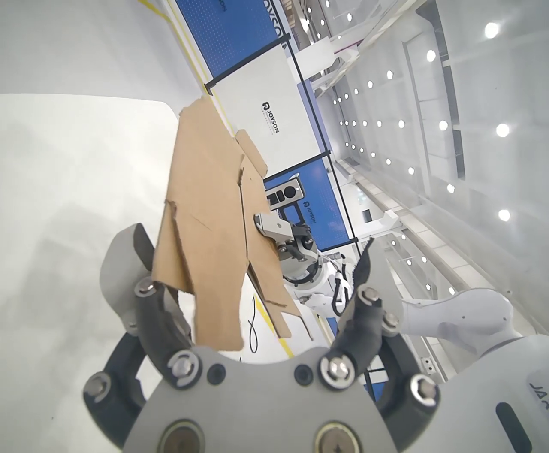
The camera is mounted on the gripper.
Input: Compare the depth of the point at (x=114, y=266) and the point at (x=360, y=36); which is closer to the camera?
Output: point at (x=114, y=266)
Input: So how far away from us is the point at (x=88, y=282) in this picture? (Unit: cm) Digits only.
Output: 23.7
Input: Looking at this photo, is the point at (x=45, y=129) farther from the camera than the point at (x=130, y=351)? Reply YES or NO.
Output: YES.
